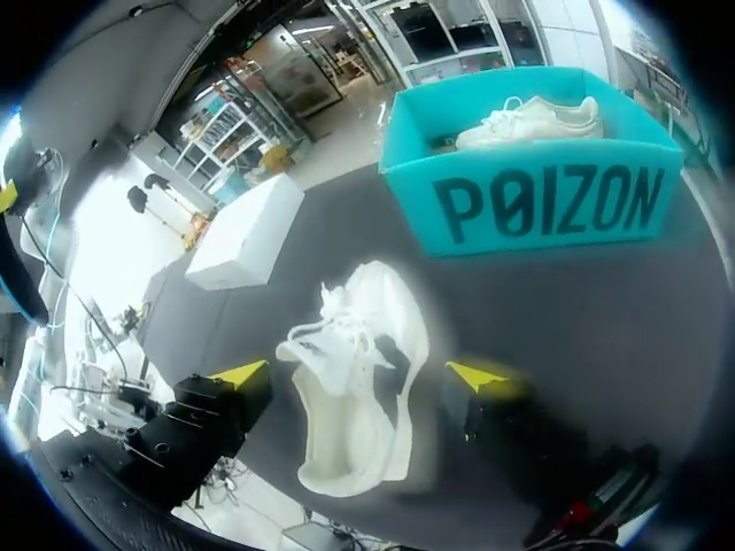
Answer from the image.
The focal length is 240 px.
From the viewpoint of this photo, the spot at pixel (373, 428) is 7.4 inches away.
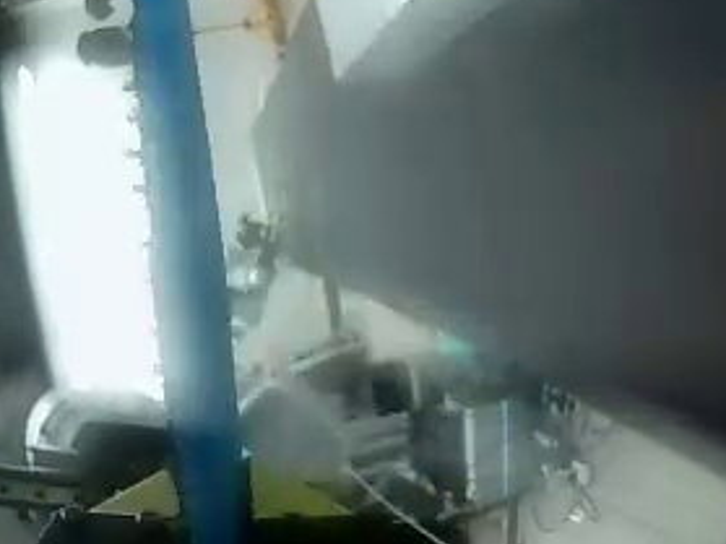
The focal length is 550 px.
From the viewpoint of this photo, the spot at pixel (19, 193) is 154.5 inches away.
